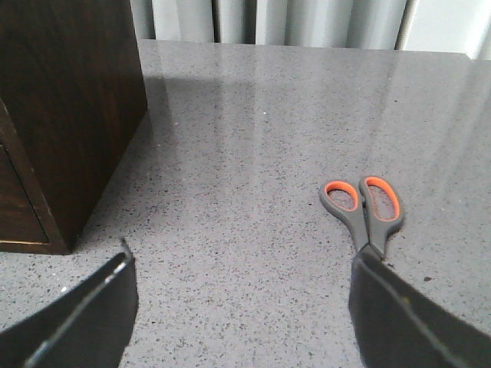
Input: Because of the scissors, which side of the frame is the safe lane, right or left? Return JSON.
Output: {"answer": "left"}
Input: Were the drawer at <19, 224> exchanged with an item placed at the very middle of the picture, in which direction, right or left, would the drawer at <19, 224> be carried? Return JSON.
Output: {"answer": "right"}
